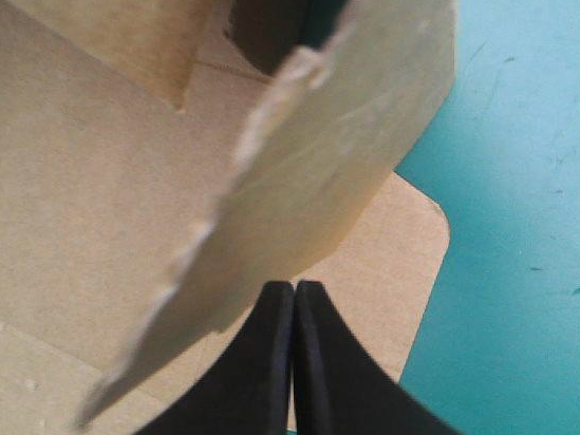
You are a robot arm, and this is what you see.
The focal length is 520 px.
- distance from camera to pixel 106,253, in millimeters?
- Pixel 106,253 sits about 287mm away.
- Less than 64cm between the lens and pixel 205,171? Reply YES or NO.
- YES
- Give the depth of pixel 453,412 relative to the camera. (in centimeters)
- Close to 24.7cm.
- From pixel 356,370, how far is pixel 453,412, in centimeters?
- Around 18.7cm.
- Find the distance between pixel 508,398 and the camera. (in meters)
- Looks like 0.239m.
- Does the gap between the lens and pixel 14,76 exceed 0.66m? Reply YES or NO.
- NO
